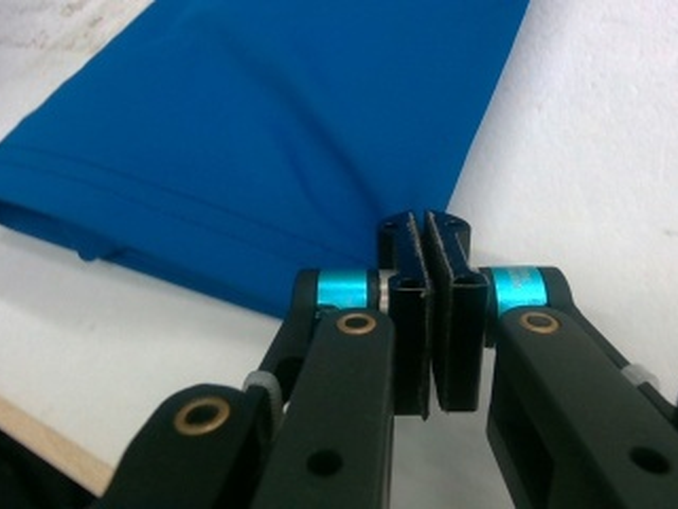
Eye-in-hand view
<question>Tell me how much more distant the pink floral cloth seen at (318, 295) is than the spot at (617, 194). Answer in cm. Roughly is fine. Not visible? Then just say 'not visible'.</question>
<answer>not visible</answer>
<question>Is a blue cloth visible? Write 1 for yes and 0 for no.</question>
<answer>1</answer>
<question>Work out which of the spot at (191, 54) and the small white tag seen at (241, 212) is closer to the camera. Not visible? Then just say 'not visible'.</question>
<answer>not visible</answer>
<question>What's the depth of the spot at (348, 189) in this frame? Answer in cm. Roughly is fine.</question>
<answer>12</answer>
